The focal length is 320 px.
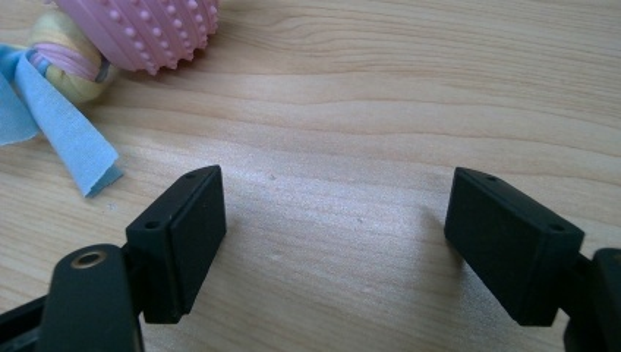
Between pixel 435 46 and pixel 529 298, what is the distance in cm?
11.7

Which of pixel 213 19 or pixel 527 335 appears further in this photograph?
pixel 213 19

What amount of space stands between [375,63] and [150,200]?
0.345 feet

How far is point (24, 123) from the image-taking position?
0.341 ft

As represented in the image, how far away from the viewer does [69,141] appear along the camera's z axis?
103mm

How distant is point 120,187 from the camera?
11.0 cm

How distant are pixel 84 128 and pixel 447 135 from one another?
12.7 cm

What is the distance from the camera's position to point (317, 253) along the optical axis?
3.90 inches

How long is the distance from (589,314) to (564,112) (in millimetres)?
101

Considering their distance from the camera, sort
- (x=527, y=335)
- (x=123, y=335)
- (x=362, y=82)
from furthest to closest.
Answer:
(x=362, y=82)
(x=527, y=335)
(x=123, y=335)

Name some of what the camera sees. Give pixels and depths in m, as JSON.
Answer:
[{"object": "pink ribbed ball toy", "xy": [147, 30], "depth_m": 0.104}, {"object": "blue ribbon", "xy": [59, 125], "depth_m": 0.102}]

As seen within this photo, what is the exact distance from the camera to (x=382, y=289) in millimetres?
94

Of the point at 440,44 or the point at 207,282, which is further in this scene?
the point at 440,44

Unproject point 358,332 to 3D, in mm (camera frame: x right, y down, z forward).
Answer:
(13, 44, 88)

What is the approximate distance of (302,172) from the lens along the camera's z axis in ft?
0.370

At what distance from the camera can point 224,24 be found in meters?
0.151

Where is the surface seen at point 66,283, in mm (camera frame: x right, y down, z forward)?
(-37, 17, 48)

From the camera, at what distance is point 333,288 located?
9.4cm
